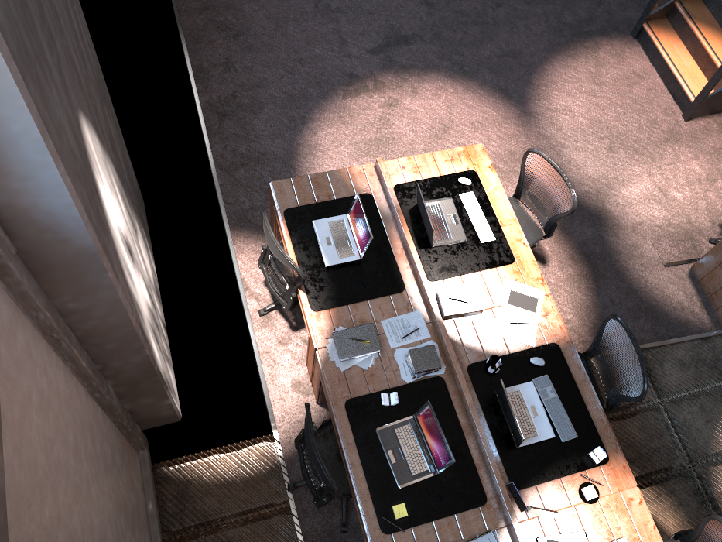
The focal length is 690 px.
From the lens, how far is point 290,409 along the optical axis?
5083 millimetres

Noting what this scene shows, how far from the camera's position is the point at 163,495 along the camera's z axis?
15.5 ft

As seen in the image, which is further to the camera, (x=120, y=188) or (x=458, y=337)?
(x=458, y=337)

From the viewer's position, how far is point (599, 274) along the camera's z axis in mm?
5897

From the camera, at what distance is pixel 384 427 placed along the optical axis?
432 centimetres

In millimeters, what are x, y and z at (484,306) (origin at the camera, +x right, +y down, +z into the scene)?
(866, 247, 4819)

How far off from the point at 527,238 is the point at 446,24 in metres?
2.86

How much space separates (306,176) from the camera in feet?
17.0

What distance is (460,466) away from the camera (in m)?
4.28

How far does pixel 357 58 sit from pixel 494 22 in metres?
1.57

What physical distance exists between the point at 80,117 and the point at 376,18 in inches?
188

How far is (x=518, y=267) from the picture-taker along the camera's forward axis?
16.4 ft

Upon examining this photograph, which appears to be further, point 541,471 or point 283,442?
point 283,442

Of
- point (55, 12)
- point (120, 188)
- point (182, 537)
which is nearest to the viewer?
point (55, 12)

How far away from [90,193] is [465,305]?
2788mm

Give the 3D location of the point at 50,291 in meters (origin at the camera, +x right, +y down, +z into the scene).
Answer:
(-1.28, 0.08, 2.81)

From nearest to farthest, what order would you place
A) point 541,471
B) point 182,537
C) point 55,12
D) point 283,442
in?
point 55,12
point 541,471
point 182,537
point 283,442

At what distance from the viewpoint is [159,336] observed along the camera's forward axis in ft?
14.4

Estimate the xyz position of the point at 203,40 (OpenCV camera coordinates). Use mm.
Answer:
(-1539, -2244, 6661)

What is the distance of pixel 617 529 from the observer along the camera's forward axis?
421cm

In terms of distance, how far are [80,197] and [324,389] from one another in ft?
8.15

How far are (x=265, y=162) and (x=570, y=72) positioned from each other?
3.26 meters

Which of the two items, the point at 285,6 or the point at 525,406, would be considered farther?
the point at 285,6
